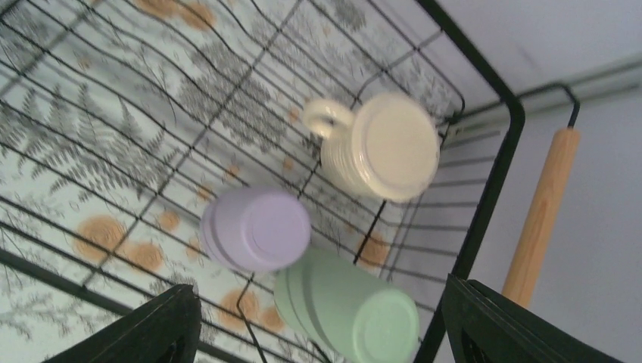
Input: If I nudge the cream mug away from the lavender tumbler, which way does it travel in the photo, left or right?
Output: right
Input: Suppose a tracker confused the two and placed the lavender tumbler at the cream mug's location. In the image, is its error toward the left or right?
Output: right
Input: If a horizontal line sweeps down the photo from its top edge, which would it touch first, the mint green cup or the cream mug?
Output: the cream mug
